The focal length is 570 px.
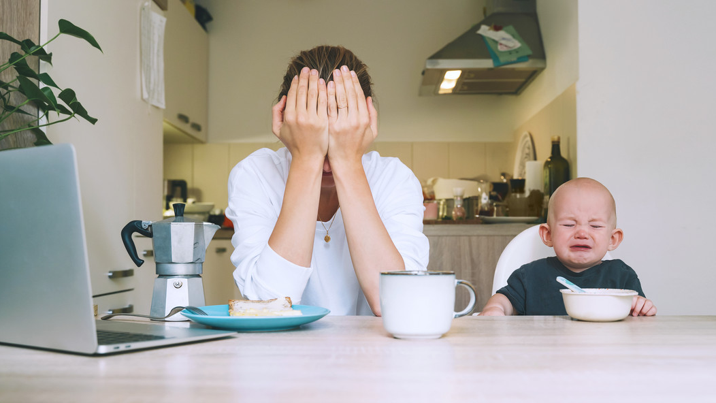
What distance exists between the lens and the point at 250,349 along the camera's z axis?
60cm

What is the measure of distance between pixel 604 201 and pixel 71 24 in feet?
3.98

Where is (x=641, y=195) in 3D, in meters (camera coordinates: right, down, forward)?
(1.10, -0.02, 2.24)

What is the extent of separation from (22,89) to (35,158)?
0.83m

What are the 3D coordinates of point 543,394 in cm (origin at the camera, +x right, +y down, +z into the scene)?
(14, 15, 44)

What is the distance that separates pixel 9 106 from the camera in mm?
1281

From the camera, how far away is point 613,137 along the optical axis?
2.29 metres

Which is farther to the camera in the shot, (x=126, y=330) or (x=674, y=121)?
(x=674, y=121)

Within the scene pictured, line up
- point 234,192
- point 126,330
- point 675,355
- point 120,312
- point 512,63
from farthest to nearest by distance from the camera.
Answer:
point 512,63 → point 120,312 → point 234,192 → point 126,330 → point 675,355

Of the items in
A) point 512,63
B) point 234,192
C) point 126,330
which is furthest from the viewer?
point 512,63

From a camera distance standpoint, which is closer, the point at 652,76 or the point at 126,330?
the point at 126,330

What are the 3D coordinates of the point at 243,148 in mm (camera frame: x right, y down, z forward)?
(-792, -364, 3954)

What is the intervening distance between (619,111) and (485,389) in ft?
6.99

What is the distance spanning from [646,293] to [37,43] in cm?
225

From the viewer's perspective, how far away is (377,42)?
3.96 meters

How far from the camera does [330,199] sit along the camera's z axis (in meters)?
1.34

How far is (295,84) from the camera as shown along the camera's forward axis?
1110 millimetres

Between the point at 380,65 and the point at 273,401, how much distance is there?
12.2 feet

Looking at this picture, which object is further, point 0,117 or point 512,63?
point 512,63

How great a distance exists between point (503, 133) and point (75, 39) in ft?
9.18

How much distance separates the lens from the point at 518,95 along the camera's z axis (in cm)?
375

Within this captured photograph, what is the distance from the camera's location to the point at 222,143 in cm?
396

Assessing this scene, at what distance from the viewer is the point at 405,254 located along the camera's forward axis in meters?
1.12
